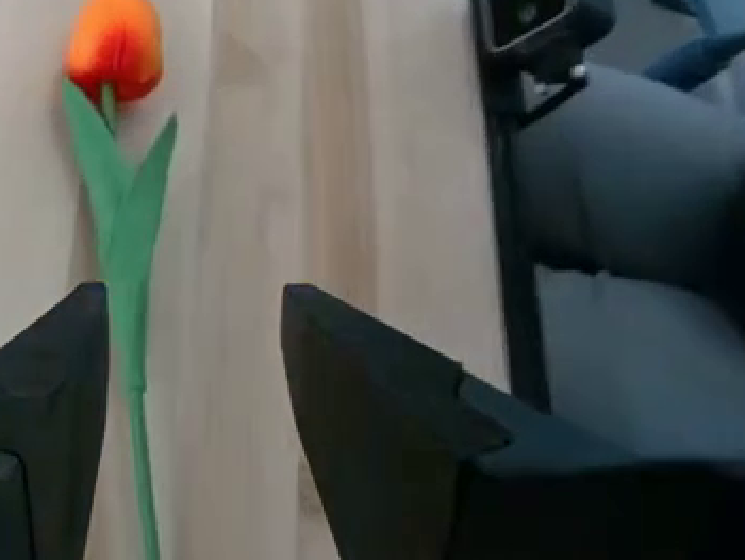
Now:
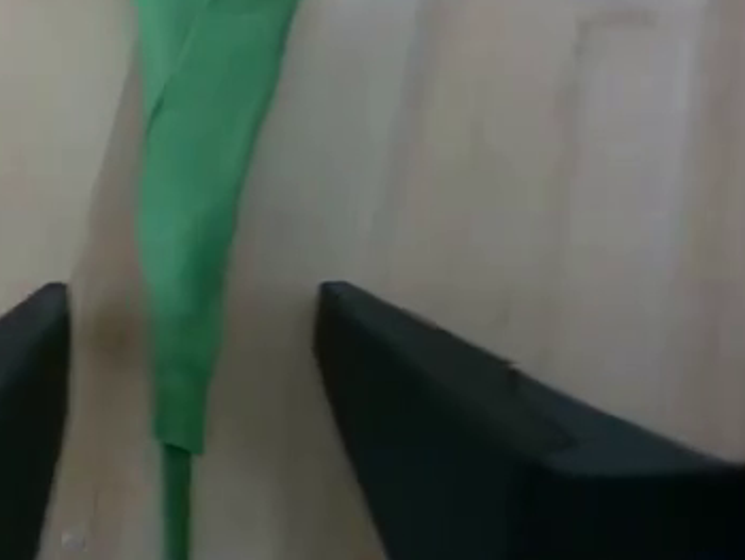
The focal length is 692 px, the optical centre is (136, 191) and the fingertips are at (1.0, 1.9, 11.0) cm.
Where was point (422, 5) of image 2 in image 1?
[203, 169]
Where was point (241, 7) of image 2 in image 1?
[142, 193]
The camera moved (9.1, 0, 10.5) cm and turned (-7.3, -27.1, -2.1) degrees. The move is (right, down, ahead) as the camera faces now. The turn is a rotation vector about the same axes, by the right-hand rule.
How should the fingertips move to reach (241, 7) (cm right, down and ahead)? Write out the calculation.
In image 1: (142, 193)
Lens distortion: small
Corrected for the turn = (142, 193) rotated by (7.3, 27.1, 2.1) degrees = (501, 104)
Shift in x = 501 - 241 = 260 px
Pixels from centre = 501 - 136 = 365 px
Depth = (focal length * move right - pixels from centre * move ahead) / shift = (692 * 9.1 - 365 * 10.5) / 260 = (6297.2 - 3832.5) / 260 = 2464.7 / 260 = 9.5 cm
Right of the camera = (x - centre x) * depth / focal length = (241 - 136) * 9.5 / 692 = 1.4 cm
Down from the camera = (y - centre y) * depth / focal length = (7 - 191) * 9.5 / 692 = -2.5 cm
Offset = (right, down, depth) - fingertips = (1.4, -2.5, 9.5) - (1.0, 1.9, 11.0) = (0.4, -4.4, -1.5) cm
Is that point where the fingertips would close? no
